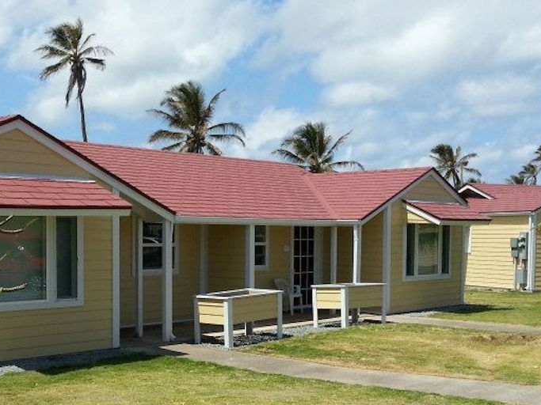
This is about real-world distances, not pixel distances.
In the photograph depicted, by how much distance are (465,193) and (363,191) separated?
13.6m

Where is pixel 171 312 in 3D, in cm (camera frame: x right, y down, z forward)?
(-177, 196, 1543)

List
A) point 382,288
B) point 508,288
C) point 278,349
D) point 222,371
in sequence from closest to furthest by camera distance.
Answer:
point 222,371 < point 278,349 < point 382,288 < point 508,288

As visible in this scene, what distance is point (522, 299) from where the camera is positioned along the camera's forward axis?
25.6 m

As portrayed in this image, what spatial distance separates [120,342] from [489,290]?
58.2ft

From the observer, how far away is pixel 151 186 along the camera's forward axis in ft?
56.8

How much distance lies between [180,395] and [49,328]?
11.4 feet

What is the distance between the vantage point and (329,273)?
846 inches

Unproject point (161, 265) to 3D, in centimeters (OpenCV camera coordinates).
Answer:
(-223, 129, 1761)

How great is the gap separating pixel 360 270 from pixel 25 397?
38.5 feet

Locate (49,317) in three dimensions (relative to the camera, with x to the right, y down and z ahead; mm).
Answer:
(-3349, 1750, 12942)

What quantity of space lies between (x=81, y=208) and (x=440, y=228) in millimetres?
11365

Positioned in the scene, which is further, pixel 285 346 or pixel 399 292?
pixel 399 292

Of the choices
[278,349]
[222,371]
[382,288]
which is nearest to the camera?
[222,371]

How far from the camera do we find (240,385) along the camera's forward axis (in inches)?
442

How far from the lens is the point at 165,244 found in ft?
49.1

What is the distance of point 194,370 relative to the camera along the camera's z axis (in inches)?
484

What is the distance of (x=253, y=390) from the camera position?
10922mm

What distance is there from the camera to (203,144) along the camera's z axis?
4574 cm

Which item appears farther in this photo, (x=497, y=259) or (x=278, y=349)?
(x=497, y=259)

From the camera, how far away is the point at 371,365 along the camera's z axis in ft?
43.2

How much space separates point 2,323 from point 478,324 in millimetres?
10464

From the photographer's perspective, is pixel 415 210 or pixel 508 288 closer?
pixel 415 210
